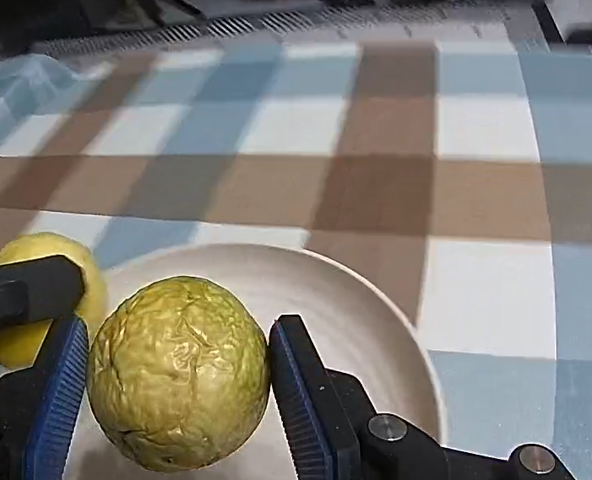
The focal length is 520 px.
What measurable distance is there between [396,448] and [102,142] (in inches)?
14.34

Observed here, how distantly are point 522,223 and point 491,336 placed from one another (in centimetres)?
6.9

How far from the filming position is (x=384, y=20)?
1418mm

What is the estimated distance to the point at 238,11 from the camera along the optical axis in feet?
5.490

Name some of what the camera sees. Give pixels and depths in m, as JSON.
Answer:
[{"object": "wrinkled green fruit", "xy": [179, 372], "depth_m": 0.101}]

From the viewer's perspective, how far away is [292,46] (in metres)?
0.428

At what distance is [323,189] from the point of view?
0.297 meters

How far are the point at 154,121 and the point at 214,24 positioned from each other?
1.422 metres

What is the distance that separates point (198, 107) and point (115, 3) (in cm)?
183.1

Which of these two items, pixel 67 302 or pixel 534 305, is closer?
pixel 67 302

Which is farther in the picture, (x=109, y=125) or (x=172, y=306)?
(x=109, y=125)

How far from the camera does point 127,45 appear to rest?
1690 millimetres

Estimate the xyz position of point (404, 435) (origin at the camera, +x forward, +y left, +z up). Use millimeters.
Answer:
(80, -19, -32)

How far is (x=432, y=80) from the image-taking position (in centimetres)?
35.4

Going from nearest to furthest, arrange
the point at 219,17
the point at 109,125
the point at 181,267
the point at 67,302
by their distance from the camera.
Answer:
the point at 67,302 < the point at 181,267 < the point at 109,125 < the point at 219,17

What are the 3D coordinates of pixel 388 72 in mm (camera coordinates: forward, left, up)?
(371, -73, 123)

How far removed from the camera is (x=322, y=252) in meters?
0.266

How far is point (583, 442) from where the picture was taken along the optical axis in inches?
6.73
